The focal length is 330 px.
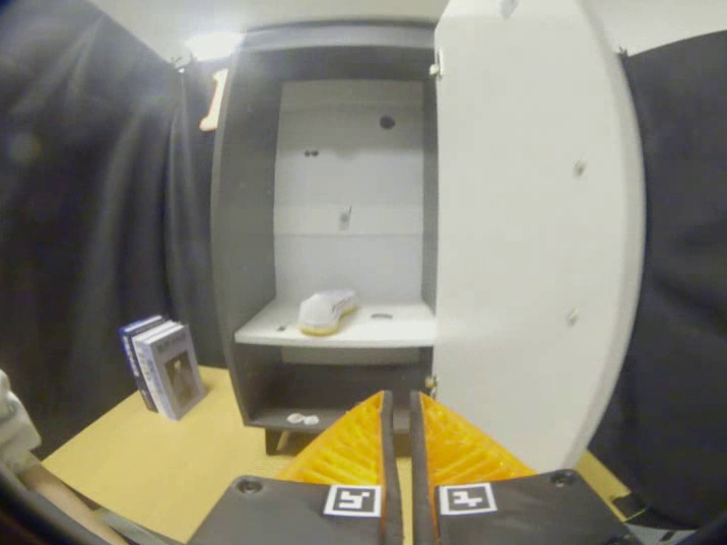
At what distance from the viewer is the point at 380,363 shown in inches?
30.16

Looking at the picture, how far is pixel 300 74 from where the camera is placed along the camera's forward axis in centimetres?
62.0

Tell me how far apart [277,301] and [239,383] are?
0.253 m

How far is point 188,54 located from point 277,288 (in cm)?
120.5

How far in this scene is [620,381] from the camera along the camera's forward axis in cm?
78.0

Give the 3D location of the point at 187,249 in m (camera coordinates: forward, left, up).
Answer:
(1.012, 0.598, 0.085)

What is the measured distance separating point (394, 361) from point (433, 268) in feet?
0.988

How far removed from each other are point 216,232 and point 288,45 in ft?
1.240

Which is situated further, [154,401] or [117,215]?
[117,215]

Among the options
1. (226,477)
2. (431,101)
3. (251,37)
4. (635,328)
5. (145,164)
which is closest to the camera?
(251,37)

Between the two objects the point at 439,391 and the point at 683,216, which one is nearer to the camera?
the point at 439,391

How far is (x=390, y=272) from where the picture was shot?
0.762 m

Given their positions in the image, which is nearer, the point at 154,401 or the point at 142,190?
the point at 154,401

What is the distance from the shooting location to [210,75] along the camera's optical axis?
0.922 m

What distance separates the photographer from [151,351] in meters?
0.593

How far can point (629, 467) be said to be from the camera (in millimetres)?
647

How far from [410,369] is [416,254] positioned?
308 millimetres

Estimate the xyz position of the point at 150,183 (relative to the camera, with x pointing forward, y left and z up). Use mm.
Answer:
(961, 761, 347)

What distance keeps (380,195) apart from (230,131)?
0.385 metres

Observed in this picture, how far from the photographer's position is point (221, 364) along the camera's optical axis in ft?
3.426

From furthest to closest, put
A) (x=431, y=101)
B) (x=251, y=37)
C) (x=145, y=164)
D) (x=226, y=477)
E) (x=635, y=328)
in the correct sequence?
1. (x=145, y=164)
2. (x=635, y=328)
3. (x=431, y=101)
4. (x=226, y=477)
5. (x=251, y=37)

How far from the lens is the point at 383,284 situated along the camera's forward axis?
30.18 inches

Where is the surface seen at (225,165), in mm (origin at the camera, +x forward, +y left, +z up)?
(459, 216, 184)
